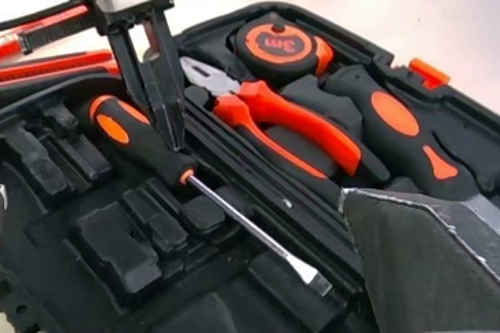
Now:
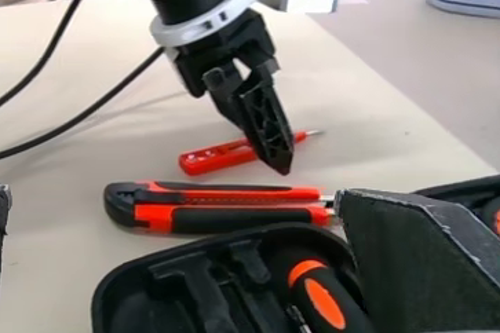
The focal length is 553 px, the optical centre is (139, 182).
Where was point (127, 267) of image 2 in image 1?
out of view
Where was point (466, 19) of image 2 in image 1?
out of view
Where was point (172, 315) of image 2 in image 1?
[2, 173]
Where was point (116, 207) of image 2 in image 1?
out of view
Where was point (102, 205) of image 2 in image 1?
out of view
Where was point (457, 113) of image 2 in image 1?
out of view
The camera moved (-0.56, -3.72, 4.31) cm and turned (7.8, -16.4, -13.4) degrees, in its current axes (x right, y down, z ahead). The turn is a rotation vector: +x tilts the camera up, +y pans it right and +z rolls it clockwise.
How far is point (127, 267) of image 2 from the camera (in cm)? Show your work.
Match in image 1: out of view, so can't triangulate
Estimated depth ≈ 28.3 cm
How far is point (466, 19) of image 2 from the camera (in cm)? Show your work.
Match in image 1: out of view, so can't triangulate
Estimated depth ≈ 59.5 cm
